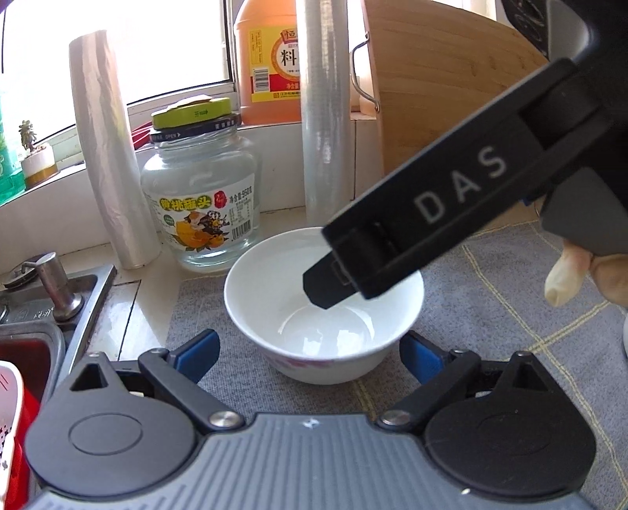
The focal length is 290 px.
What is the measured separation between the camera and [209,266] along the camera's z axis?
0.848ft

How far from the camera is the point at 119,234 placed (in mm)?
247

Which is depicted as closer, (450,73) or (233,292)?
(233,292)

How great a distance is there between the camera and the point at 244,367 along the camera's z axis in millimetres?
172

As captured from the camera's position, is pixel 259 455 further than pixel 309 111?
No

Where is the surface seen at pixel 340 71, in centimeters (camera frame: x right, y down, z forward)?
(2.7, -17.0, 21.7)

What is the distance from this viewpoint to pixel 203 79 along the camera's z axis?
1.190 ft

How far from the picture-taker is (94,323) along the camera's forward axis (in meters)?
0.205

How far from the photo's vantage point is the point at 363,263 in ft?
0.224

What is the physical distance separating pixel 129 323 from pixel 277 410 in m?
0.148

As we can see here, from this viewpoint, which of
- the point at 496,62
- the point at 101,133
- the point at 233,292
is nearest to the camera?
the point at 233,292

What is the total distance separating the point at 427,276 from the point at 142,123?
428mm

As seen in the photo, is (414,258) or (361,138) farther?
(361,138)

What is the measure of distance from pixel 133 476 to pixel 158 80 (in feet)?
1.625

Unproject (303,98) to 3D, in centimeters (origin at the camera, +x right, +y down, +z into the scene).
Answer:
(-0.6, -14.8, 23.2)

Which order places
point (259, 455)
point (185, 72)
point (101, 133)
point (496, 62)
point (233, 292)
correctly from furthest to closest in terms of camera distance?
1. point (185, 72)
2. point (496, 62)
3. point (101, 133)
4. point (233, 292)
5. point (259, 455)

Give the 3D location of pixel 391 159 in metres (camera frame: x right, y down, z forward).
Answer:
(0.083, -0.107, 0.279)

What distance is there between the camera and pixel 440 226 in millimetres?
57

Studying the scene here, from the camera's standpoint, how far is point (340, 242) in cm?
6.9

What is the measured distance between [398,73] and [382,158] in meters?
0.103

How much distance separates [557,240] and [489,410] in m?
0.369

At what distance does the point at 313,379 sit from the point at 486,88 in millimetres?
375

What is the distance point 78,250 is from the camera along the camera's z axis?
309mm
